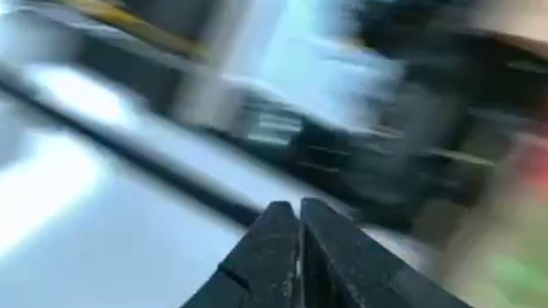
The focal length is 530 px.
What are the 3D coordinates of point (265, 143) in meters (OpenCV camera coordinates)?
(-0.074, -0.082, 3.967)

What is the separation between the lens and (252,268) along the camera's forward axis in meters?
0.07

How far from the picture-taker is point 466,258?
0.78m

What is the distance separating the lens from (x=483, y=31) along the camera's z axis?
698 mm

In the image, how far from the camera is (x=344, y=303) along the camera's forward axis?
71mm

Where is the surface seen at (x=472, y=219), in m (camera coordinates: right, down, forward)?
(0.286, 0.094, 0.784)

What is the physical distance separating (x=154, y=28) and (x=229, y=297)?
405.6cm

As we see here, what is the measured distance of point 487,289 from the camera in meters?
0.67

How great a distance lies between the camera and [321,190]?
3920 millimetres

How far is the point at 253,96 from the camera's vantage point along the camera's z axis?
3.85m

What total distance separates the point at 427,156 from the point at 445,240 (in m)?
0.31

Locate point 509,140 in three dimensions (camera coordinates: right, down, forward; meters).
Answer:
(0.341, -0.021, 0.783)

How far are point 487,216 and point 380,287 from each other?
75.6cm

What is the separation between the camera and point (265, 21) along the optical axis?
3619 millimetres

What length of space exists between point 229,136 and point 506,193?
3.36 metres

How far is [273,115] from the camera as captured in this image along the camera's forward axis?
385.9 cm
